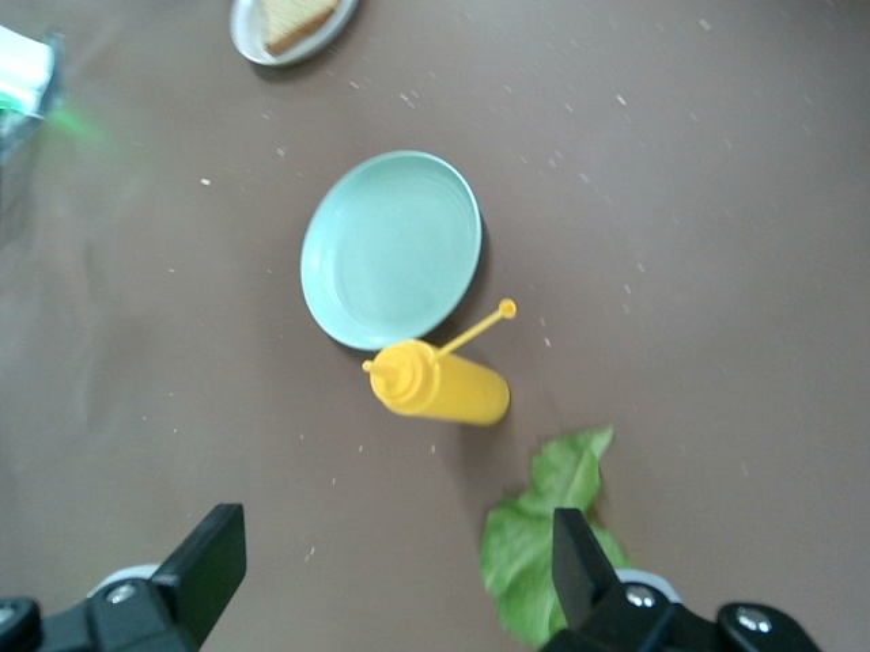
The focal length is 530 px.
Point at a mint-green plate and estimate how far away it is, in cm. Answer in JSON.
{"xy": [390, 247], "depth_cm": 52.5}
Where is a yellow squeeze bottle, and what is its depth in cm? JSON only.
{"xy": [418, 379], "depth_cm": 31.8}
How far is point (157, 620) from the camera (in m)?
0.10
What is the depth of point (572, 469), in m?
0.40
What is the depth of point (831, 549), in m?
0.33
